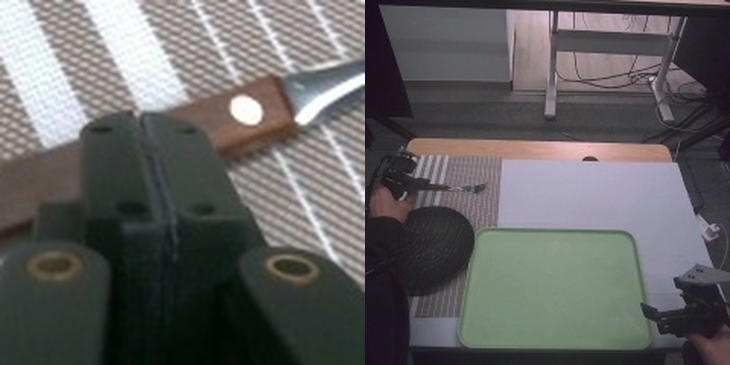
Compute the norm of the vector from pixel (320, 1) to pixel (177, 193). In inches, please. 3.4 inches
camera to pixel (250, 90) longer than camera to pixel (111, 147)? Yes
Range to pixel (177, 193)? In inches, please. 3.5 inches
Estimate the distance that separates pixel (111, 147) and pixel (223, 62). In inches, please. 2.2 inches
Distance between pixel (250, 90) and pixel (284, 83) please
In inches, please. 0.6 inches
